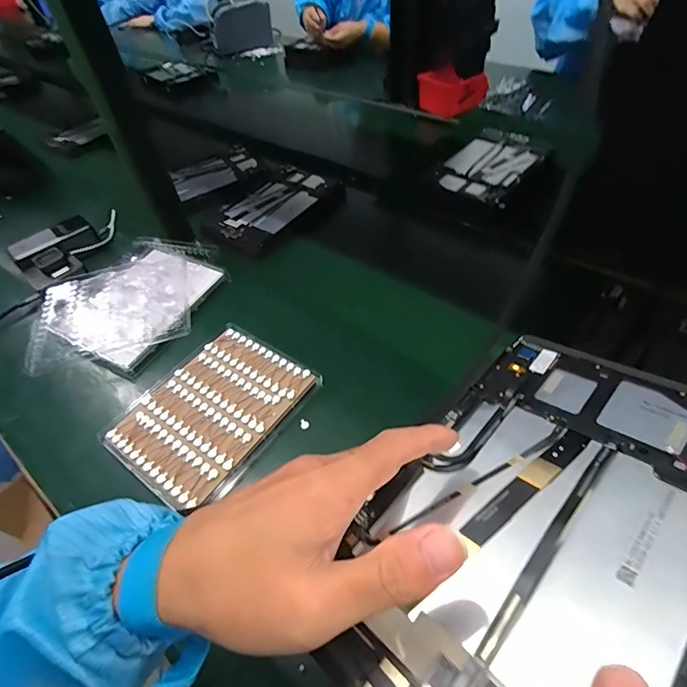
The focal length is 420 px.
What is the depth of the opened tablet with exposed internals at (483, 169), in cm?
77.7
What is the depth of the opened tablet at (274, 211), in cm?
77.9
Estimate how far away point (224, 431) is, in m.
0.49
